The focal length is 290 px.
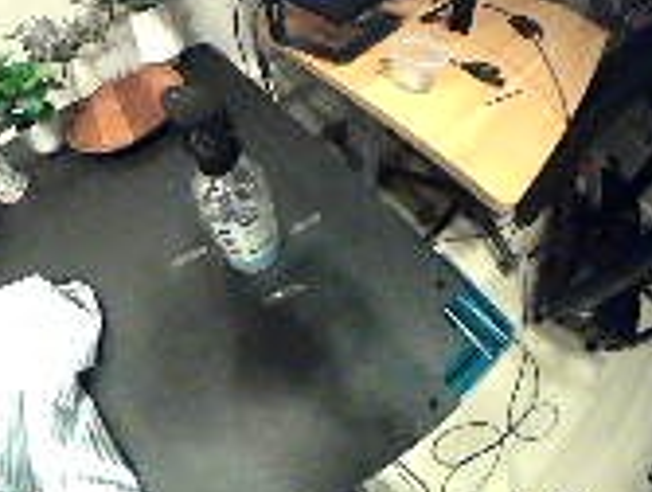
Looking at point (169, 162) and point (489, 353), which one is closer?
point (489, 353)

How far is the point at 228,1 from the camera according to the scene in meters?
0.587

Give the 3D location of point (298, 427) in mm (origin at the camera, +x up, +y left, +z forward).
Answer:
(-188, 20, 288)

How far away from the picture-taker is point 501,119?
49.0 centimetres

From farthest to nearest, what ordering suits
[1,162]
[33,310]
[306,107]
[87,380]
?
[306,107], [1,162], [87,380], [33,310]

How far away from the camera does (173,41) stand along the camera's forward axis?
0.483 meters

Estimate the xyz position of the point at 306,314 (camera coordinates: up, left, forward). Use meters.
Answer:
(-0.077, 0.020, 0.337)

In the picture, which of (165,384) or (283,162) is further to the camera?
(283,162)

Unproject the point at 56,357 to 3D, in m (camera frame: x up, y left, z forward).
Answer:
(-0.146, 0.277, 0.235)

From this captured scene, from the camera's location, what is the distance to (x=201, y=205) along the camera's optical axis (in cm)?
23.0

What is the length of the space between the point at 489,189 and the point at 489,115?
18.3 cm

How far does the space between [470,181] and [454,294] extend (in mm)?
190

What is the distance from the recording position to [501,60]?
22.99 inches

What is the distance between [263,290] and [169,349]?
0.426 feet

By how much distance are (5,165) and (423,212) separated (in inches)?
54.81

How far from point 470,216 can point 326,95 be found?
31.78 inches

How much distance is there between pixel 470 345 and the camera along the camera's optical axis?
1.108ft

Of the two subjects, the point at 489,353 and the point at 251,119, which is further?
the point at 251,119

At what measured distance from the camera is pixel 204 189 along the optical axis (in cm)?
21.9

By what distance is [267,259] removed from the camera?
0.337 m

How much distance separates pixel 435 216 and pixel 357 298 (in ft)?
3.417

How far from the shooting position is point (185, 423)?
279 mm

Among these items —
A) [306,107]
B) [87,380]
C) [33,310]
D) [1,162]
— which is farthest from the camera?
[306,107]
